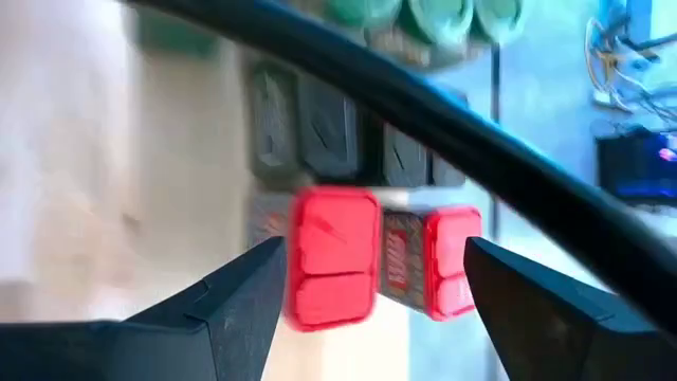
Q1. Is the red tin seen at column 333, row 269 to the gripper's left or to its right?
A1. In the photo, the red tin seen at column 333, row 269 is found to the left of the gripper.

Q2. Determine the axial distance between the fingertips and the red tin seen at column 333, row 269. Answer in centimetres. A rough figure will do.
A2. The remaining forward travel before the fingers are even with the red tin seen at column 333, row 269 is 4 cm.

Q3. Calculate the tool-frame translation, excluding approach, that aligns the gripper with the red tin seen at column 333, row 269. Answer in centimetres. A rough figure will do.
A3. The alignment correction needed for the red tin seen at column 333, row 269 in the end effector's frame is 2 cm to the left and 3 cm down.

